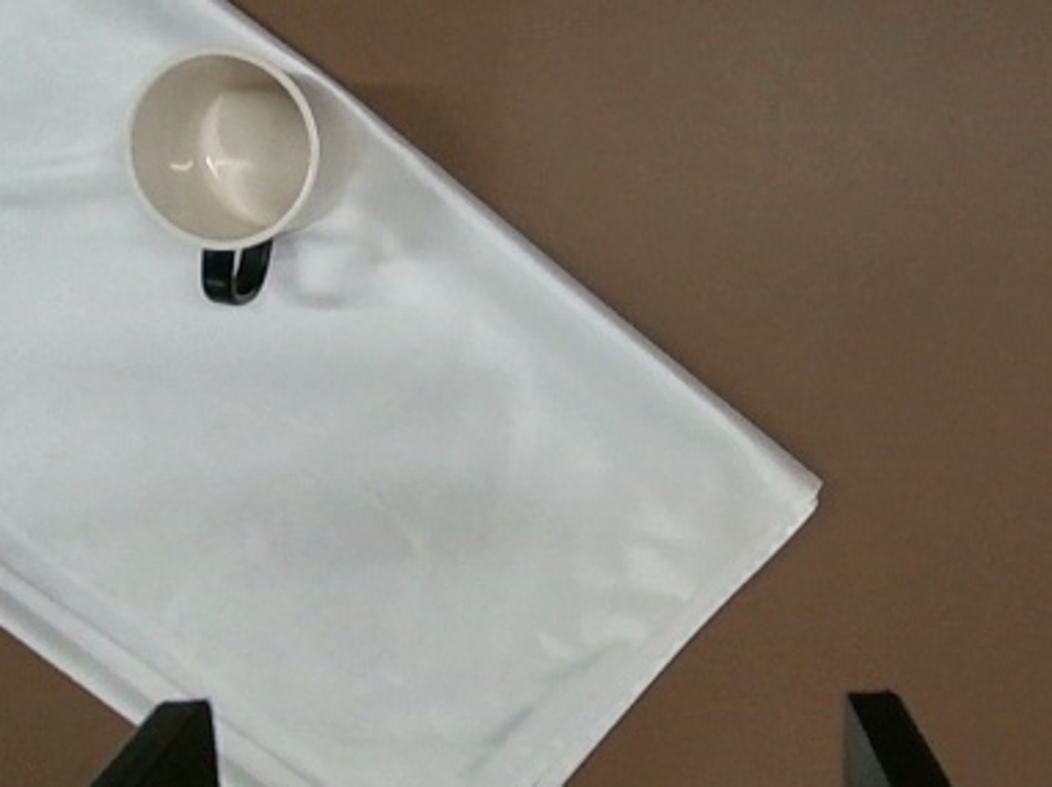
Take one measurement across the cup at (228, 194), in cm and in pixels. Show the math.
Real span ~ 13.3 cm
Edges: (228, 53), (228, 304)
Apparent span = 304 - 53 = 251 px
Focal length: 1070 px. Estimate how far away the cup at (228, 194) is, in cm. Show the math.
Depth = focal length * real span / apparent span = 1070 * 13.3 / 251 = 56.7 cm
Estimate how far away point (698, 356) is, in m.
0.59
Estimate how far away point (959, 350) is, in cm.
58.9
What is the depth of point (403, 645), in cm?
61.1
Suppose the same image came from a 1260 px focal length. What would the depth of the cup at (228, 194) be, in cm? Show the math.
Depth = focal length * real span / apparent span = 1260 * 13.3 / 251 = 66.8 cm
